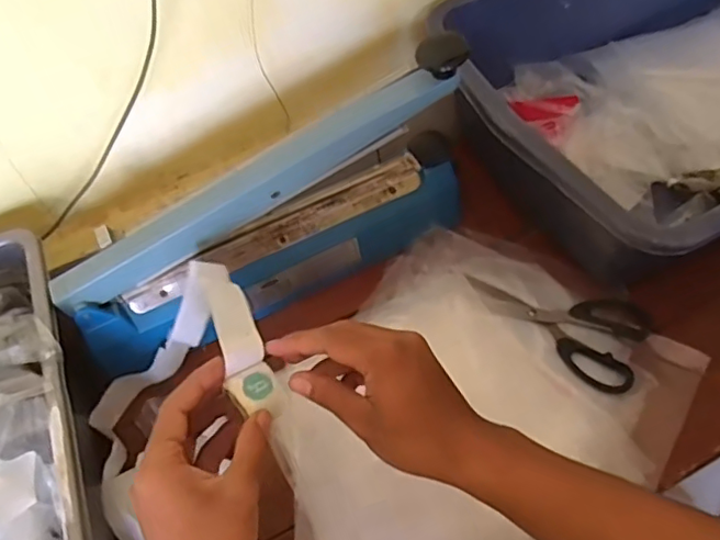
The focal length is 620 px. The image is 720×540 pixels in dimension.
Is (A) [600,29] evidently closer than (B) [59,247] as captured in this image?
No

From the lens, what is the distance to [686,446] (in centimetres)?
53.4

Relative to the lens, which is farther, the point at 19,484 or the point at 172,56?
the point at 172,56

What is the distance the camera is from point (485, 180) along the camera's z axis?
68.8 centimetres

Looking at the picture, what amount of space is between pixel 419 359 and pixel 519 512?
4.43 inches

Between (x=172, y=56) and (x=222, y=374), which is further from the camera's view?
(x=172, y=56)

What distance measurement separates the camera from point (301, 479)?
544 mm

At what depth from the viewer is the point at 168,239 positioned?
561 millimetres

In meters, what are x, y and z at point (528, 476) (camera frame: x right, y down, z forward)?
(0.105, 0.129, 0.387)

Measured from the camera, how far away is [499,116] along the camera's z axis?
557mm

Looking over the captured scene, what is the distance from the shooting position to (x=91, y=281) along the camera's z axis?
1.766 feet

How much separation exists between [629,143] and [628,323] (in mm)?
213

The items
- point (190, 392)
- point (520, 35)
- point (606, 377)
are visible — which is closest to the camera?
point (190, 392)

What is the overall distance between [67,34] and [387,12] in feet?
1.05

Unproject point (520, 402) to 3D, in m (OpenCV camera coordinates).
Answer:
(0.143, 0.118, 0.554)

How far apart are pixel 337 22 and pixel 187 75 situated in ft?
0.53

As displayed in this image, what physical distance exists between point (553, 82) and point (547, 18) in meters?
0.08

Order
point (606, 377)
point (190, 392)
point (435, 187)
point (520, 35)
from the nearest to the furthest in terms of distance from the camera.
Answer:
1. point (190, 392)
2. point (606, 377)
3. point (435, 187)
4. point (520, 35)

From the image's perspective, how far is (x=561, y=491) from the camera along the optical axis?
15.04 inches

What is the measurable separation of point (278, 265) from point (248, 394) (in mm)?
189

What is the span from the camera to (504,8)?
0.69 metres

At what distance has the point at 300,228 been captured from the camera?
0.60 meters

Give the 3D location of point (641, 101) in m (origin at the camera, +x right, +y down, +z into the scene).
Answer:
(0.321, -0.192, 0.710)
